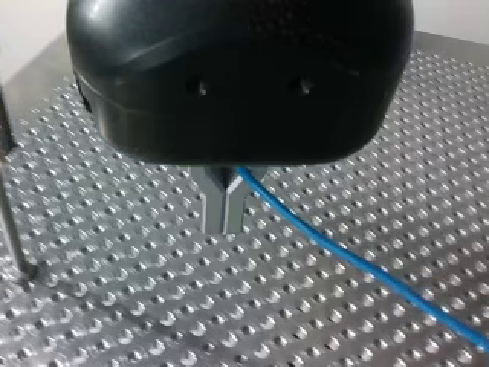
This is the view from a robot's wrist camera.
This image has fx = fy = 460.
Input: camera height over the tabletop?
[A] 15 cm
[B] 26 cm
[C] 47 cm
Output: B
